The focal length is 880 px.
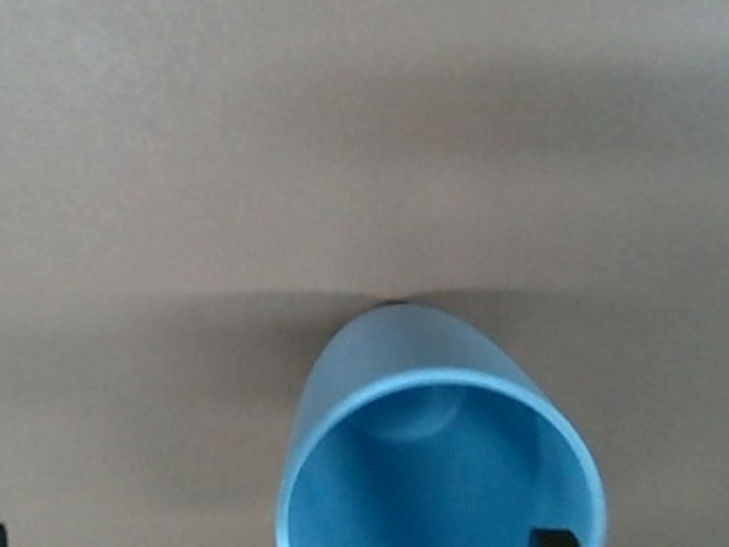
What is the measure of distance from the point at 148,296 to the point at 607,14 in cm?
17.3

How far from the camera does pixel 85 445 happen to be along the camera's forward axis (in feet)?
0.985

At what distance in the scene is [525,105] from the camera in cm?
28.4

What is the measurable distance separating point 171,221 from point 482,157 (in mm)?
103

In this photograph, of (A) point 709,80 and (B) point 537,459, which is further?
(A) point 709,80

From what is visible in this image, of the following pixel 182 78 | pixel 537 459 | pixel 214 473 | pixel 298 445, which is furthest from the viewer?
pixel 214 473

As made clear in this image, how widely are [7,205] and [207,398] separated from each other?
92 mm

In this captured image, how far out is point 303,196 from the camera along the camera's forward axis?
0.937 feet

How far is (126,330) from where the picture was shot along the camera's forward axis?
292 mm

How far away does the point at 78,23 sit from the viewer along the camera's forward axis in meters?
0.268

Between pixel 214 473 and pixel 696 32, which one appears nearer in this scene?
pixel 696 32

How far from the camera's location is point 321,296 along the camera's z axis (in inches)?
11.56

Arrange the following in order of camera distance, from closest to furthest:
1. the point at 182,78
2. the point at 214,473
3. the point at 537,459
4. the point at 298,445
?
the point at 298,445, the point at 537,459, the point at 182,78, the point at 214,473

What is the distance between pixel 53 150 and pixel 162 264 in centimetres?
5.0

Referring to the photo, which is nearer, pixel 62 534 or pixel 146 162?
pixel 146 162

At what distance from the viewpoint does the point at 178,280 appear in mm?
289

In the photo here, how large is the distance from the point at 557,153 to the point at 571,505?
4.70 inches

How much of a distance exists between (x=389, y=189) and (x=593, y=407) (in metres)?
0.105

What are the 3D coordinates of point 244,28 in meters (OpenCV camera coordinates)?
(-0.038, -0.077, 0.272)

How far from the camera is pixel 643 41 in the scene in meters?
0.281

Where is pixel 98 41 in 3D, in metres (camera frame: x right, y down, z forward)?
(-0.083, -0.073, 0.270)

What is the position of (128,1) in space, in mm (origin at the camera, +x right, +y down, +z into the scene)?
(-74, -85, 268)

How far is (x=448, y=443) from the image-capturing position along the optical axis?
0.962 ft
